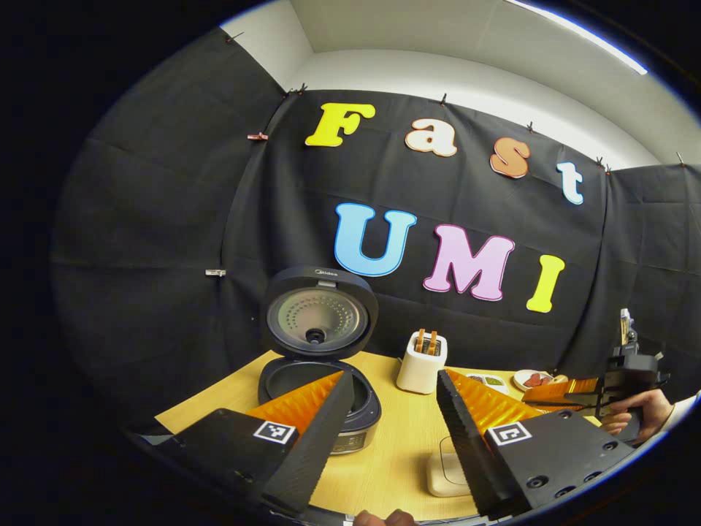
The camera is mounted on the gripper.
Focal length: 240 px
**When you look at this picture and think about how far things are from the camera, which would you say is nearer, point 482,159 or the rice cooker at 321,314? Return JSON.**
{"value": "rice cooker at 321,314"}

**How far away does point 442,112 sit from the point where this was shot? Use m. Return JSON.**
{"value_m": 0.877}

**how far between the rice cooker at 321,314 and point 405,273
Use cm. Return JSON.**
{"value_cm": 54.6}

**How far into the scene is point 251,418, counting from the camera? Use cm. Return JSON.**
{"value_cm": 7.6}

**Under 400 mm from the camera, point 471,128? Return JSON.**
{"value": false}

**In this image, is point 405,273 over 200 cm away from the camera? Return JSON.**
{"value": false}

